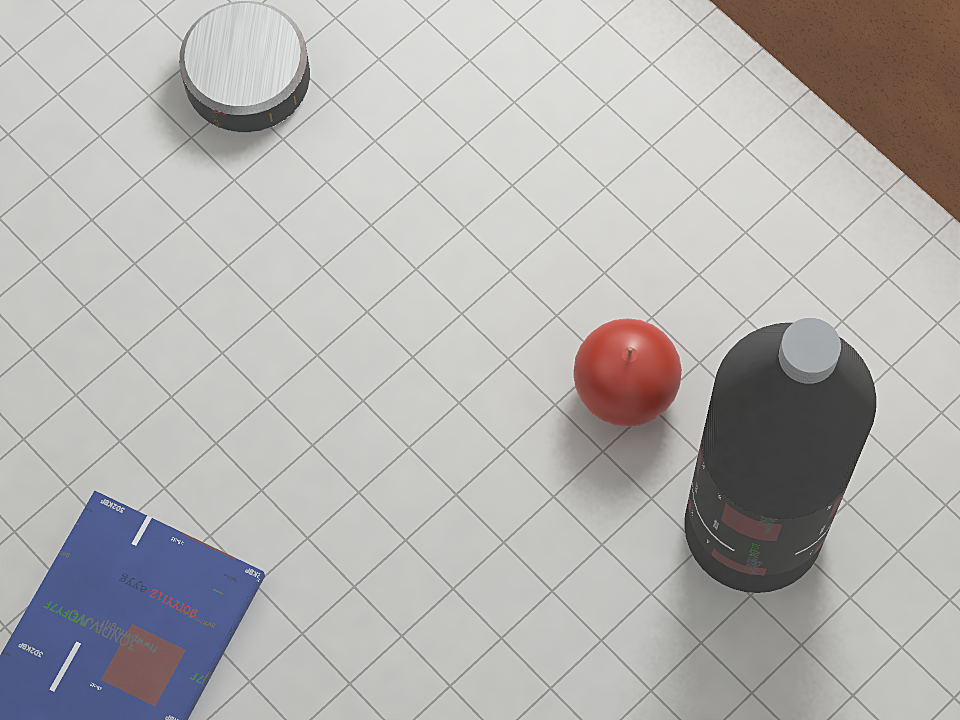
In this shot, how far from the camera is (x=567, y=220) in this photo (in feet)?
5.25

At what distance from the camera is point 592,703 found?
148.3 centimetres

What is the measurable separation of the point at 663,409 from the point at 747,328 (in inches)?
3.75

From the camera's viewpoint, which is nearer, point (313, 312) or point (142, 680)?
point (142, 680)

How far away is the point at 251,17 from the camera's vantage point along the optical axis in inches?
63.64

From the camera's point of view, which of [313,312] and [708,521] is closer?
[708,521]

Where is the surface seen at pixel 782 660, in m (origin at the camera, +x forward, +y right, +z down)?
(1.491, 0.186, 0.185)

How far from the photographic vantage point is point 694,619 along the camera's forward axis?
1.50 meters

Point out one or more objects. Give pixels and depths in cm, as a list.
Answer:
- can (245, 66): 160.3 cm

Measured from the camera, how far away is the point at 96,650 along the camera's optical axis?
4.879ft

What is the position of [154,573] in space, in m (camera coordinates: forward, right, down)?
(1.504, -0.202, 0.132)

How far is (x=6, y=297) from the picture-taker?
5.198ft

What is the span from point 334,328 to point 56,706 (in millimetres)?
300

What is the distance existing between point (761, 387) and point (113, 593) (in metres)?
0.46

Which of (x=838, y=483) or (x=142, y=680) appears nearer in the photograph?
(x=838, y=483)

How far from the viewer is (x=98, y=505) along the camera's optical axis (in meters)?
1.52

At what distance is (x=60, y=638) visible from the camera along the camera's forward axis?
1.49 meters

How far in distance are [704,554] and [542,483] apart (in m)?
0.12
